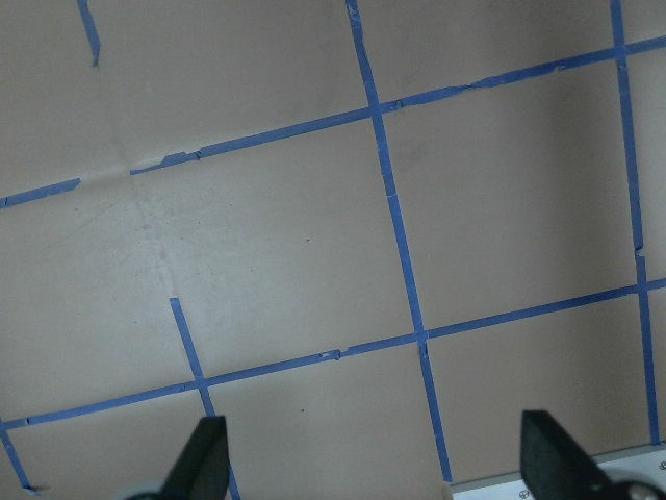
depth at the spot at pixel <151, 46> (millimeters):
455
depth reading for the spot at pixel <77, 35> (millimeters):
453
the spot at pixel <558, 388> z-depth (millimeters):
535
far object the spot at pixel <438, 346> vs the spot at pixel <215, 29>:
spot at pixel <438, 346>
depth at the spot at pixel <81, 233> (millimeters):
496
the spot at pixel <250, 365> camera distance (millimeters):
529
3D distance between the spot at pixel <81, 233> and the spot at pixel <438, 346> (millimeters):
392
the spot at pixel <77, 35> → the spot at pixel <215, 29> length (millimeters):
131
